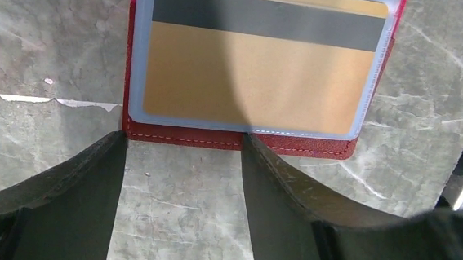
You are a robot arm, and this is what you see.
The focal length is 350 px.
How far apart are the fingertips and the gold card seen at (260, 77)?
About 42 mm from the gold card seen at (260, 77).

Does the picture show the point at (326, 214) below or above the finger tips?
The point at (326, 214) appears below the finger tips in the picture.

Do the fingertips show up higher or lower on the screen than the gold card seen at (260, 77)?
The fingertips are lower in the image.

